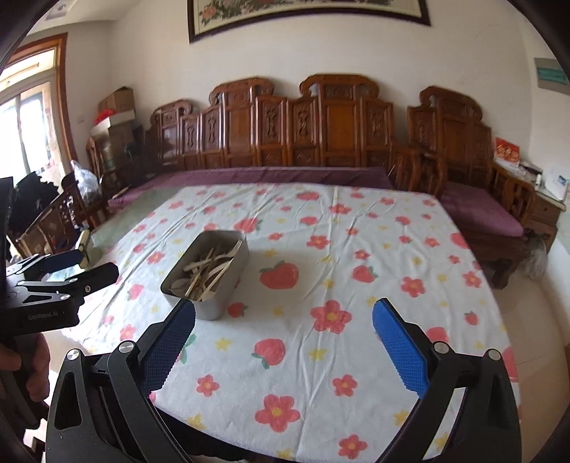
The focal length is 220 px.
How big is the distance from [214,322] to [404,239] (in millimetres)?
479

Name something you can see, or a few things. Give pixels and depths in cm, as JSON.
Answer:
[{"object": "utensils", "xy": [207, 272], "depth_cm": 43.3}]

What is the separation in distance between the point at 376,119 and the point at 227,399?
4.939 ft

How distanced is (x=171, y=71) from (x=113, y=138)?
2.626 ft

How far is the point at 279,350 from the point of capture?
308mm

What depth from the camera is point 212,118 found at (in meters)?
1.443

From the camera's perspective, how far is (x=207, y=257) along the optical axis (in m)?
0.496

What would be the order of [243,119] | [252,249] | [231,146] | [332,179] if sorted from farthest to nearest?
[231,146] → [243,119] → [332,179] → [252,249]

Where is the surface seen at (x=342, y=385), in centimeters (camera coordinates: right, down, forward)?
(8.1, 20.2, 25.0)

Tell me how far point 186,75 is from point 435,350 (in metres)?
2.087

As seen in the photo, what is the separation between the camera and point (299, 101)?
4.106 feet

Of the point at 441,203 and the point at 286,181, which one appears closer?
the point at 441,203

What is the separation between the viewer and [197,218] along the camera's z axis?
68.1cm

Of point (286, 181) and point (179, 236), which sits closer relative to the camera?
point (179, 236)

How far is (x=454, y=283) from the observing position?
0.362 metres

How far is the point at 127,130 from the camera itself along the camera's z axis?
151.3 cm

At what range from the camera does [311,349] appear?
0.304 meters

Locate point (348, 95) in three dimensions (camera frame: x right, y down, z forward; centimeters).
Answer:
(41.5, -92.6, 114.4)
